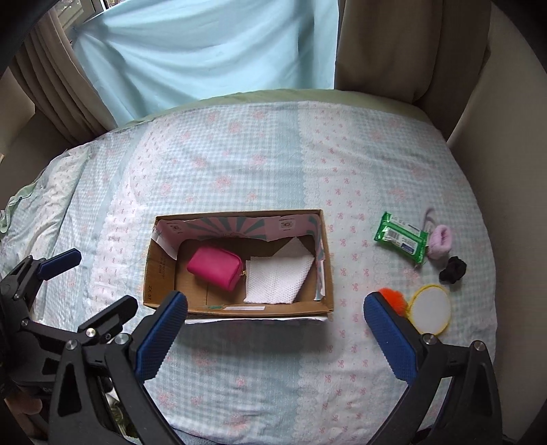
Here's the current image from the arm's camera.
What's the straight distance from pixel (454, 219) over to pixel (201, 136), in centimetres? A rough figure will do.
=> 76 centimetres
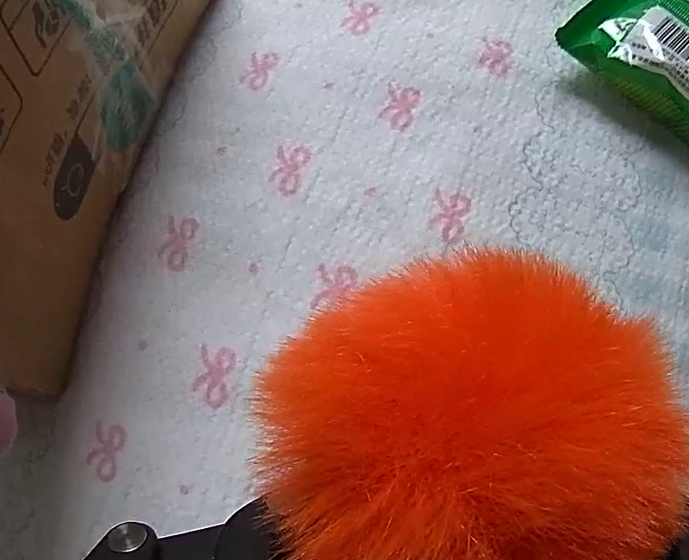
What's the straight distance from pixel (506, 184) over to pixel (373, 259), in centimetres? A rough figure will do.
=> 4 centimetres
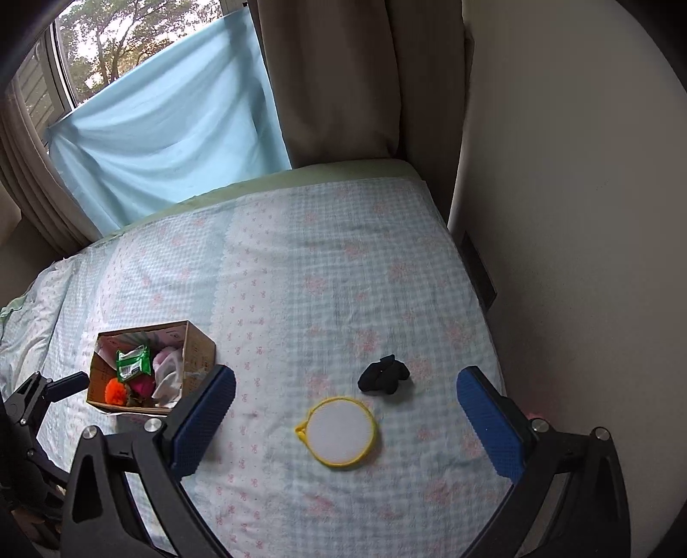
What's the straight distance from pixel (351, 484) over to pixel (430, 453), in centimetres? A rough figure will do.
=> 12 centimetres
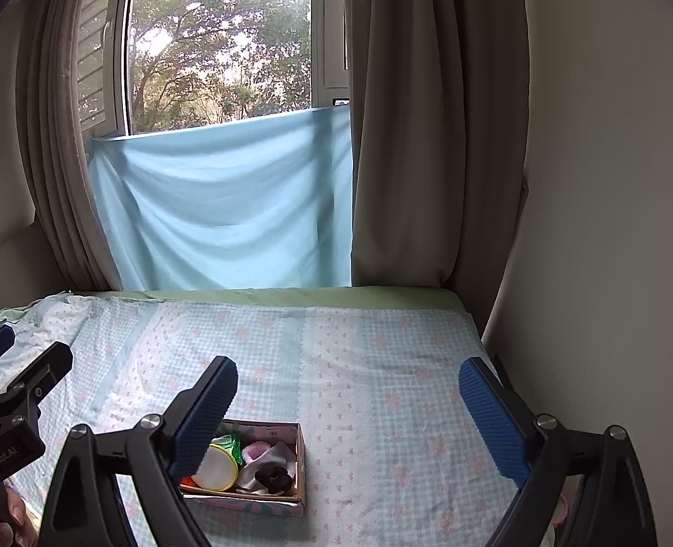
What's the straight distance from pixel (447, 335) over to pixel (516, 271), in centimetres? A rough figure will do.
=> 33 centimetres
